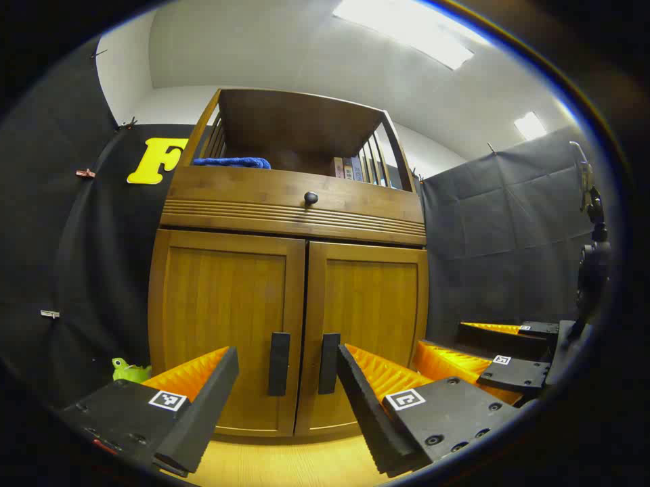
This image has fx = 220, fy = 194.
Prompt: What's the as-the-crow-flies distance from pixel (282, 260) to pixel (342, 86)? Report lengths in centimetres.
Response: I'd say 213.4 cm.

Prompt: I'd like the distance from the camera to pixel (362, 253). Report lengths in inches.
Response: Close to 16.7 in.

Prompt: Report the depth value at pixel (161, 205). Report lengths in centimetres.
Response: About 66.7 cm.

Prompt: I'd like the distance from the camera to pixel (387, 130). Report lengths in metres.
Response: Depth: 0.656 m.

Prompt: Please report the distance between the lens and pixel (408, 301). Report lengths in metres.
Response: 0.441 m or so.

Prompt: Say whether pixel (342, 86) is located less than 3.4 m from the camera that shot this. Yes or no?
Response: Yes.

